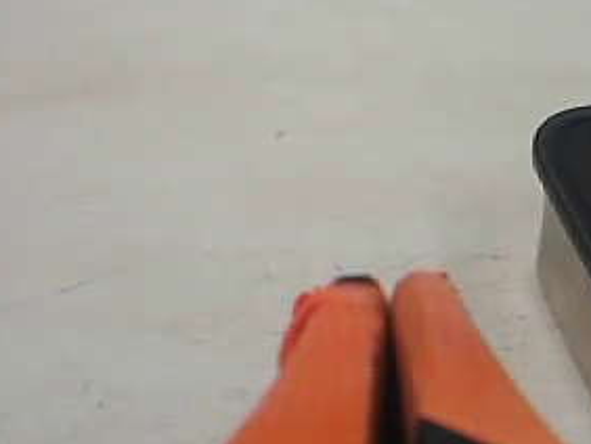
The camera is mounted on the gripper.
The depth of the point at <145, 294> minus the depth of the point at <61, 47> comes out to -0.127 m.
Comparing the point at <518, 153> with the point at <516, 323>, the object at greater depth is the point at <518, 153>.
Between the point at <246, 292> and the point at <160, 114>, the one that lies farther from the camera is the point at <160, 114>.
